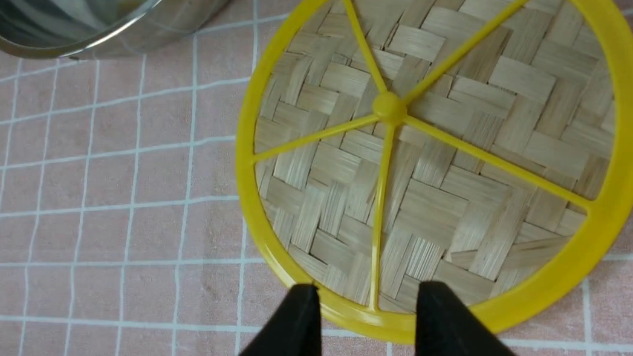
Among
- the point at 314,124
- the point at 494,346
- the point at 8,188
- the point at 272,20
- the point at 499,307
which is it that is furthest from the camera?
the point at 8,188

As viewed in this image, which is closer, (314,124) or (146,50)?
(314,124)

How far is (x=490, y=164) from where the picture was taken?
25.4 cm

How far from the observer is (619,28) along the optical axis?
0.813 ft

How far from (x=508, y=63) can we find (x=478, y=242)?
0.088m

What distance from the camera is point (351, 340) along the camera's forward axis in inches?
11.88

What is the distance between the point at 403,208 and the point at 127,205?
8.83 inches

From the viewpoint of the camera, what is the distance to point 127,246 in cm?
39.6

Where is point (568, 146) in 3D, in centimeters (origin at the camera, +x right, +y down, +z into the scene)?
(11.4, -1.4, 24.4)

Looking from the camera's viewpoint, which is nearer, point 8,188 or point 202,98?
point 202,98

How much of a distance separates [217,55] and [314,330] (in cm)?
31.4

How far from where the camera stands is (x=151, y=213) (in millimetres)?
390

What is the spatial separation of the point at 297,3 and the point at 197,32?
83 millimetres

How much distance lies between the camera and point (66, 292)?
416mm

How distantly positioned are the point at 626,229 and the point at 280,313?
0.207 metres

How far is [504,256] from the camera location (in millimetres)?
247

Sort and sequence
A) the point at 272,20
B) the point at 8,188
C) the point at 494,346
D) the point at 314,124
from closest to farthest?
the point at 494,346
the point at 314,124
the point at 272,20
the point at 8,188

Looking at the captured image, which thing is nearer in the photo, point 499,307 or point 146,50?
point 499,307

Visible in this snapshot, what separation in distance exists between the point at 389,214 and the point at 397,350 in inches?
2.95

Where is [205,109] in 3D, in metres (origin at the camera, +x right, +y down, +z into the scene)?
(-0.076, -0.047, 0.383)

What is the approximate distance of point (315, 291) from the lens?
0.357ft

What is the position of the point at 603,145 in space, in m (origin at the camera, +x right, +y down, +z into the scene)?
(0.128, -0.014, 0.240)

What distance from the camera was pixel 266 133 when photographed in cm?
32.7
